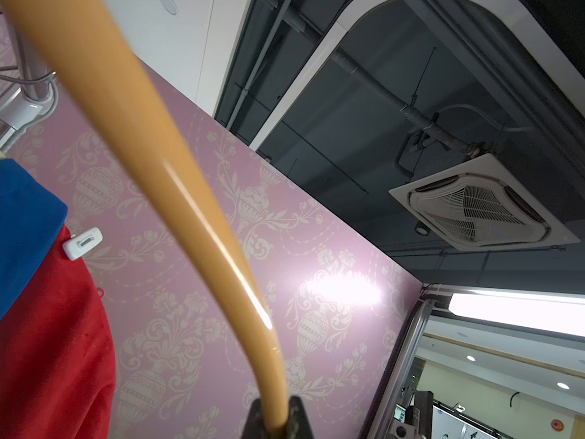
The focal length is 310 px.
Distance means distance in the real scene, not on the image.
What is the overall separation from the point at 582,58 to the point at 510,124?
0.98 m

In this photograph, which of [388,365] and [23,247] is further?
[388,365]

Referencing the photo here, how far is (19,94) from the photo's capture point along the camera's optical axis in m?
0.31

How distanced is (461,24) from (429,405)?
1829mm

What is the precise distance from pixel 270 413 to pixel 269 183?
695 mm

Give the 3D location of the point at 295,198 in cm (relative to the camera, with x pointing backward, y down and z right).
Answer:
(-77.8, -4.7, 0.6)

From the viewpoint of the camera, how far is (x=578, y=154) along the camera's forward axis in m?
1.99

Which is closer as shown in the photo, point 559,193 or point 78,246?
point 78,246

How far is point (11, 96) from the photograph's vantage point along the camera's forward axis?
310 millimetres

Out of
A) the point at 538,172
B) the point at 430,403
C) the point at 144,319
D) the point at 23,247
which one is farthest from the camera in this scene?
the point at 538,172

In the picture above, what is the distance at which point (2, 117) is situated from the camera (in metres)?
0.31

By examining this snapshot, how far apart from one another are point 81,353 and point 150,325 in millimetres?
441

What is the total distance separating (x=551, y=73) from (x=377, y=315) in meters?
1.29

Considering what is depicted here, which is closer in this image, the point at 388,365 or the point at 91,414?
the point at 91,414

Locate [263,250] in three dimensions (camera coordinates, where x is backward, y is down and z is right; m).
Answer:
(-0.726, 0.071, -0.071)

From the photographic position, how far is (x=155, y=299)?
620 mm

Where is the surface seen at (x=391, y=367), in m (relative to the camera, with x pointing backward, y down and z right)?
(-0.821, 0.373, 0.264)

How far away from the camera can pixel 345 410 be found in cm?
75.8

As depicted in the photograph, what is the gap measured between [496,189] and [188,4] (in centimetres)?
235.1

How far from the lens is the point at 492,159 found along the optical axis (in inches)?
79.01

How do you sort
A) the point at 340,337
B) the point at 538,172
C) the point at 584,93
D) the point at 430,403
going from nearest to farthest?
1. the point at 430,403
2. the point at 340,337
3. the point at 584,93
4. the point at 538,172

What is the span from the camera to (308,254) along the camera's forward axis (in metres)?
0.77

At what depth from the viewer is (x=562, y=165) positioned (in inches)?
82.81
